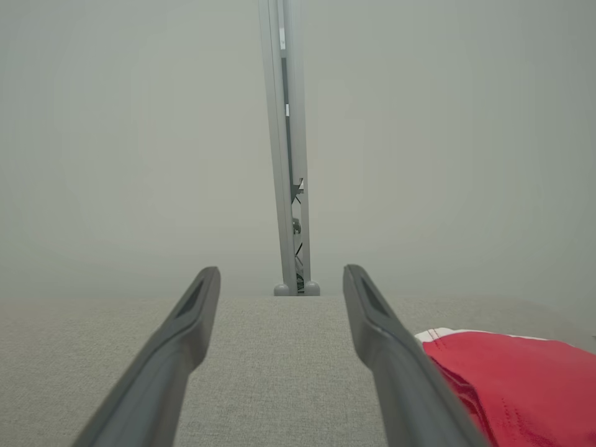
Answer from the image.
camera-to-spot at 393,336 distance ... 76 millimeters
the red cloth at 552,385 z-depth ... 186 millimeters
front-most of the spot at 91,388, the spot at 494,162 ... the spot at 91,388
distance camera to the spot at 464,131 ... 659 millimeters
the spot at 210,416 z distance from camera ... 248 millimeters
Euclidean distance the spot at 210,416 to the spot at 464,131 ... 686 millimeters
